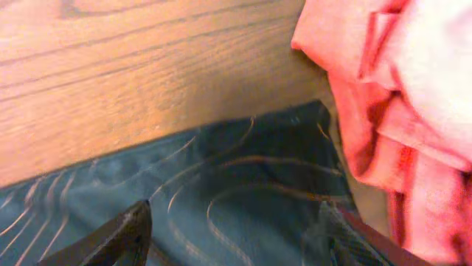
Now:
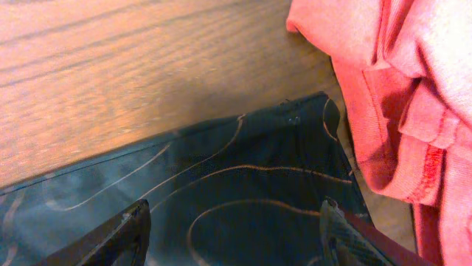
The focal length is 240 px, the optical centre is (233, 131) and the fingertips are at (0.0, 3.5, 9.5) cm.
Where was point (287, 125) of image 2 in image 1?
[290, 125]
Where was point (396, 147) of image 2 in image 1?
[374, 144]
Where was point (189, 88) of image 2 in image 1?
[210, 93]
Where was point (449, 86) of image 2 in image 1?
[416, 98]
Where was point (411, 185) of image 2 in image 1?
[385, 175]
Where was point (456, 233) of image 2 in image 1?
[419, 213]
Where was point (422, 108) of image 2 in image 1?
[397, 115]
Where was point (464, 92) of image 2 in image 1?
[427, 104]
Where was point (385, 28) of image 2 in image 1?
[369, 50]
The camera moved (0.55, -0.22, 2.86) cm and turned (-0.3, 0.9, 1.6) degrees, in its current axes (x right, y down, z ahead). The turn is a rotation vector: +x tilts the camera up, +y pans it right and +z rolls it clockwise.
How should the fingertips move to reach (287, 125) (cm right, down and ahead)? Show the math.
In image 1: (290, 125)
Lens distortion: small
With the camera's turn undone = (290, 125) rotated by (0.3, -0.9, -1.6) degrees = (286, 122)
Shift in y = 122 - 125 = -3 px, too small to triangulate
Depth by eye ~ 11.8 cm
Right of the camera = (x - centre x) * depth / focal length = (287 - 233) * 11.8 / 240 = 2.7 cm
Down from the camera = (y - centre y) * depth / focal length = (125 - 131) * 11.8 / 240 = -0.3 cm
From the fingertips = (right, down, depth) - fingertips = (2.7, -0.3, 11.8) - (0.0, 3.5, 9.5) = (2.7, -3.8, 2.3) cm
Is that point where the fingertips would close? no
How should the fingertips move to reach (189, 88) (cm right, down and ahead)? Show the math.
In image 1: (210, 93)
Lens distortion: small
With the camera's turn undone = (210, 93) rotated by (0.3, -0.9, -1.6) degrees = (205, 92)
Shift in x = 205 - 189 = 16 px
Pixels from centre = 205 - 233 = -28 px
Depth = (focal length * move right - pixels from centre * move ahead) / shift = (240 * 0.55 - (-28) * 2.86) / 16 = (132 - (-80.08)) / 16 = 212.08 / 16 = 13.3 cm
Right of the camera = (x - centre x) * depth / focal length = (189 - 233) * 13.3 / 240 = -2.4 cm
Down from the camera = (y - centre y) * depth / focal length = (88 - 131) * 13.3 / 240 = -2.4 cm
From the fingertips = (right, down, depth) - fingertips = (-2.4, -2.4, 13.3) - (0.0, 3.5, 9.5) = (-2.4, -5.9, 3.8) cm
Is that point where the fingertips would close? no
